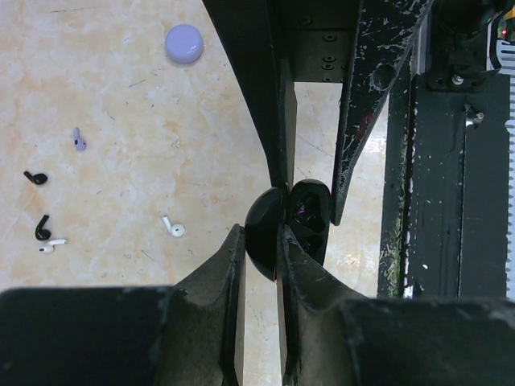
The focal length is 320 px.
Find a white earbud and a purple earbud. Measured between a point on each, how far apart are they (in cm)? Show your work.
White earbud: pixel (175, 229), depth ≈ 38.8 cm
Purple earbud: pixel (79, 142), depth ≈ 40.0 cm
Offset across the image ≈ 16.9 cm
Depth offset = 40.0 - 38.8 = 1.2 cm
Total distance = √(offset across the image² + depth offset²) = √(16.9² + 1.2²) = 16.9 cm
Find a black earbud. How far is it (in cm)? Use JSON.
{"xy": [43, 235], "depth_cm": 39.5}
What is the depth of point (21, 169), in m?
0.412
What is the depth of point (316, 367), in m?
0.051
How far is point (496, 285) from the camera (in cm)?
36.1
